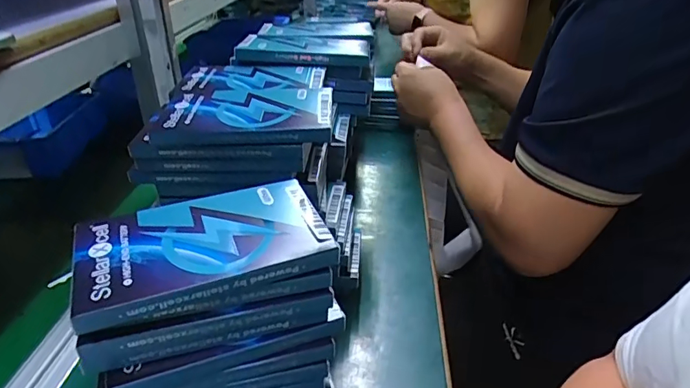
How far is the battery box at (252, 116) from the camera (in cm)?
38.6
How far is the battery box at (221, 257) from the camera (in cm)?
27.2
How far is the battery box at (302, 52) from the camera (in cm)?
50.1
